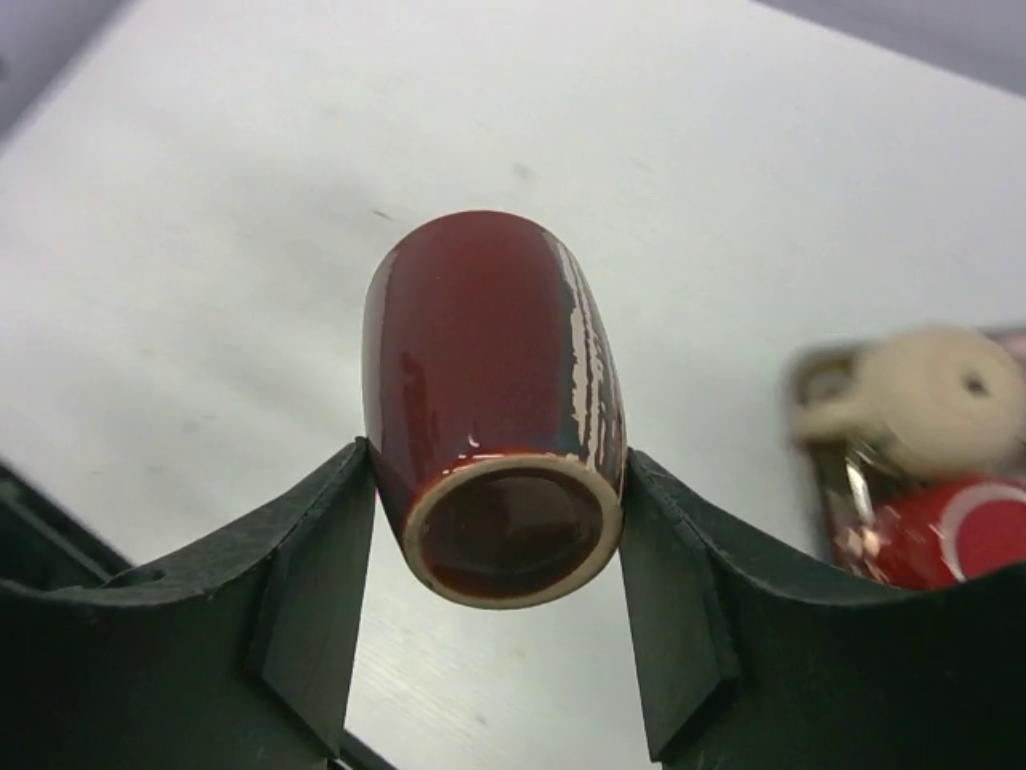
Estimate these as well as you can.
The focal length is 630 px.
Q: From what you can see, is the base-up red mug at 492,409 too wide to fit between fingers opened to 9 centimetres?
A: nope
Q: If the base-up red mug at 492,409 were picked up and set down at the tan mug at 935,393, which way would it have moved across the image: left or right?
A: right
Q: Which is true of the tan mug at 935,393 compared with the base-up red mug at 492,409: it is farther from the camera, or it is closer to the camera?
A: farther
